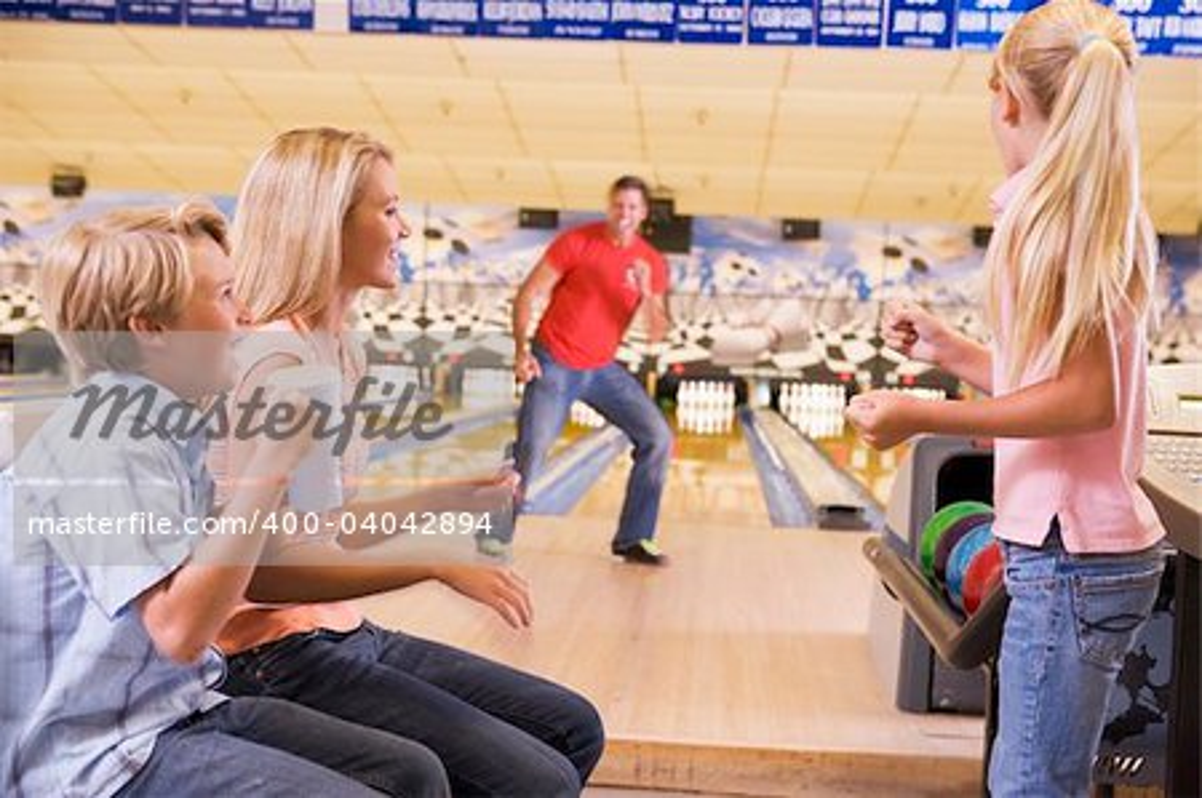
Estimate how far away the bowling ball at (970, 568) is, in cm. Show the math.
Endpoints: (994, 536), (951, 600)
Physical size ≈ 11.3 cm
Size in pixels = √((994 - 951)² + (600 - 536)²) = 77 px
Focal length ≈ 1510 px
Depth = focal length · physical size / size in pixels = 1510 · 11.3 / 77 = 221.6 cm
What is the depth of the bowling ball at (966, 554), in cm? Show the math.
Endpoints: (963, 514), (963, 593)
Physical size ≈ 12.6 cm
Size in pixels = 593 - 514 = 79 px
Depth = focal length · physical size / size in pixels = 1510 · 12.6 / 79 = 240.8 cm
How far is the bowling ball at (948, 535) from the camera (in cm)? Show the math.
Endpoints: (985, 503), (923, 571)
Physical size ≈ 15.4 cm
Size in pixels = √((985 - 923)² + (571 - 503)²) = 92 px
Depth = focal length · physical size / size in pixels = 1510 · 15.4 / 92 = 252.8 cm
